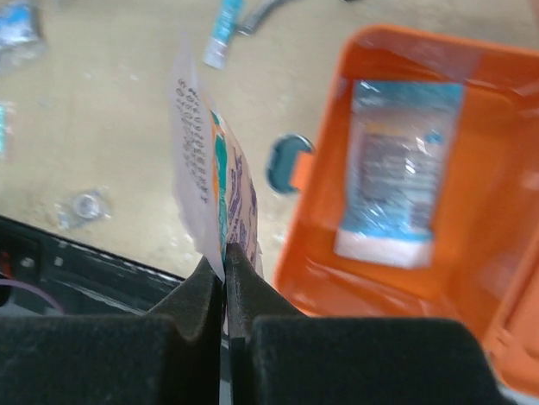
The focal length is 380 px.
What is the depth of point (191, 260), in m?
0.470
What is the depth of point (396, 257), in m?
0.368
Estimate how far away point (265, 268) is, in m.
0.438
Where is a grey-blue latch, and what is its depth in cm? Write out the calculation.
Position in the image: (285, 163)
Edges: (275, 191), (296, 135)
Apparent span = √((296 − 275)² + (191 − 135)²) = 60 px
Actual span ≈ 4.7 cm
Depth = focal length × actual span ÷ apparent span = 380 × 4.7 ÷ 60 = 29.8 cm
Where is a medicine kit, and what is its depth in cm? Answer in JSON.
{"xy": [511, 127], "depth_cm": 33.0}
